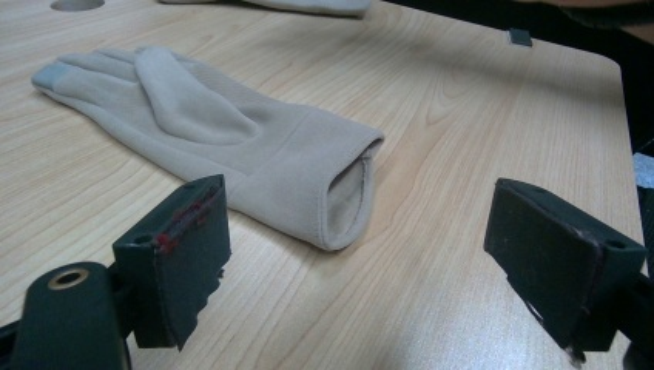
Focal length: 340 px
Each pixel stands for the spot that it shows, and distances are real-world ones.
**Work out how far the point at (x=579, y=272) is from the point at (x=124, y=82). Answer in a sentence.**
The actual distance between the point at (x=579, y=272) and the point at (x=124, y=82) is close to 26.0 centimeters.

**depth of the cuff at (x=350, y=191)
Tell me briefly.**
The cuff at (x=350, y=191) is at a depth of 17.9 centimeters.

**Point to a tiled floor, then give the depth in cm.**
I'd need a view that shows the tiled floor, and this one doesn't.

